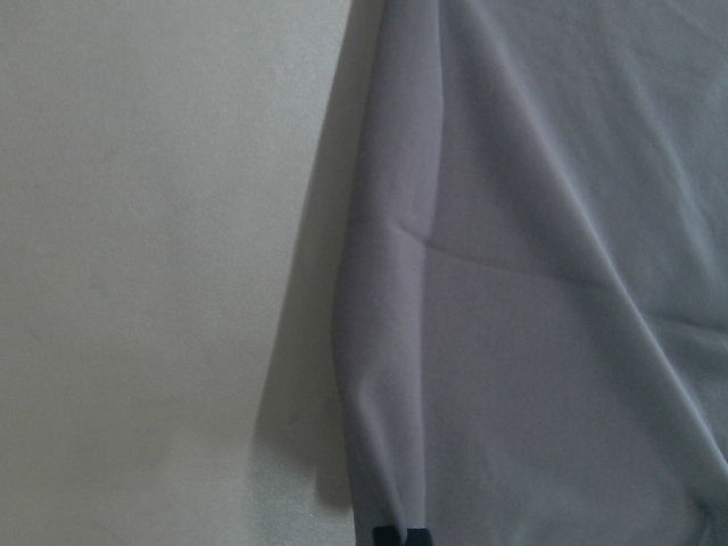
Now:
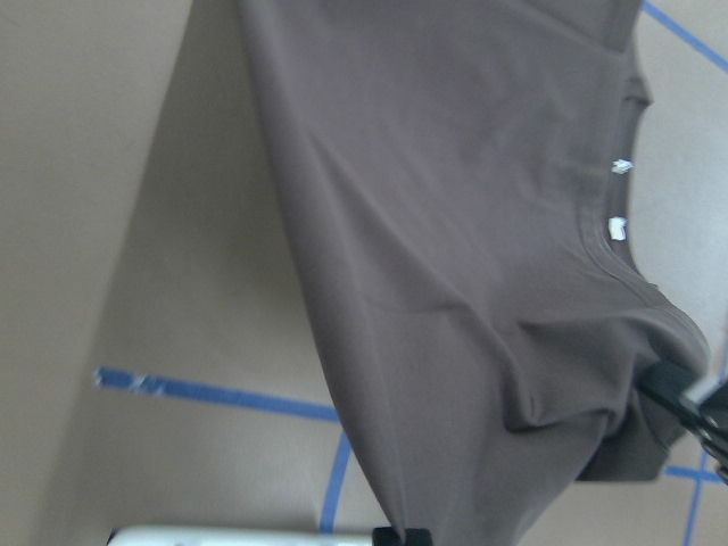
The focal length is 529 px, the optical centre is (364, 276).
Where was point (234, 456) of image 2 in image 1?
out of view
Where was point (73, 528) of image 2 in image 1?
out of view
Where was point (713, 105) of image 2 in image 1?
out of view
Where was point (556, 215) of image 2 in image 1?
out of view
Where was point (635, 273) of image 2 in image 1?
out of view
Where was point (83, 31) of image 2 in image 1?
out of view
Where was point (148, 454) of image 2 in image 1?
out of view
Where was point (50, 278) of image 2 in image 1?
out of view
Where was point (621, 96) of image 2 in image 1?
out of view
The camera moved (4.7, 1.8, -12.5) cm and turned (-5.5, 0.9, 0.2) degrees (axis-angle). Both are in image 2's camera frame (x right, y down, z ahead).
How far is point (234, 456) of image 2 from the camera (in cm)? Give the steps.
In image 1: out of view, so can't triangulate
Depth ≈ 30.9 cm
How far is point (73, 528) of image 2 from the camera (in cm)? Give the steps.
In image 1: out of view, so can't triangulate
Depth ≈ 27.5 cm
